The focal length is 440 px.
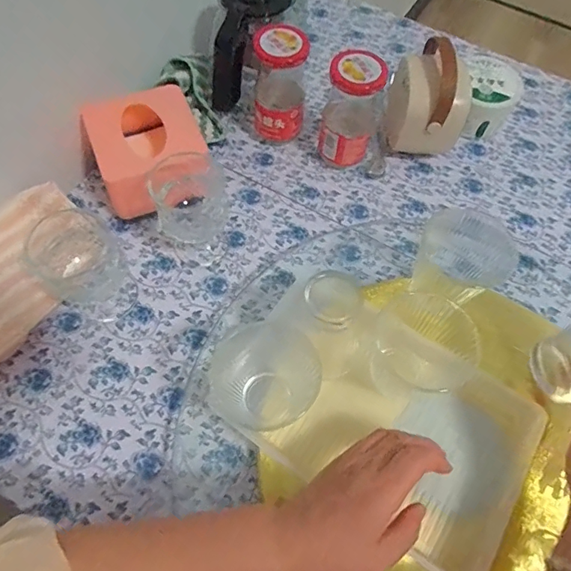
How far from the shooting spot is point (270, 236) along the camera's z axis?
498mm

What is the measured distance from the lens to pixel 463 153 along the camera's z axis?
1.853ft

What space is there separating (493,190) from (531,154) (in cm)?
8.8

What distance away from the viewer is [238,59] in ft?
1.707

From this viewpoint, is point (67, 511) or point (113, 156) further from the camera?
point (113, 156)

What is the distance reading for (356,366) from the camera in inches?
15.41

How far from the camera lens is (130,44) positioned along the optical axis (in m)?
0.458

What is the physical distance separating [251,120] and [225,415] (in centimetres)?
37.6

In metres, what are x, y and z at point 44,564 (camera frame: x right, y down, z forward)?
(-0.138, 0.160, 0.254)

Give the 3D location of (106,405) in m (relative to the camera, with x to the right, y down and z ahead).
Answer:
(-0.166, 0.111, 0.409)

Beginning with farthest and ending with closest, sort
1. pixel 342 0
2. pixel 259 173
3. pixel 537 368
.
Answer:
pixel 342 0 > pixel 259 173 > pixel 537 368

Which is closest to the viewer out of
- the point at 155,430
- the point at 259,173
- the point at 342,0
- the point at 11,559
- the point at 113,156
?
the point at 11,559

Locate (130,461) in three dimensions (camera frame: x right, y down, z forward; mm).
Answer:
(-137, 155, 389)

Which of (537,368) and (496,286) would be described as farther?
(496,286)

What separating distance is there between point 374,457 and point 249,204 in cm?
31.8

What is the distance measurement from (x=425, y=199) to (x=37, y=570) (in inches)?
19.34

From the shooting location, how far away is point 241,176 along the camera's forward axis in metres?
0.534

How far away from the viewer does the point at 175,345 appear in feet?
1.433

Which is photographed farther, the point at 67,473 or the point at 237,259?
the point at 237,259

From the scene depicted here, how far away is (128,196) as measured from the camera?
45.6 centimetres

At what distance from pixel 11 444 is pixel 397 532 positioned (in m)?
0.334

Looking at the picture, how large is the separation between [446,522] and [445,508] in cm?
1.0

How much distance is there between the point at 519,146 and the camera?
58.0 centimetres
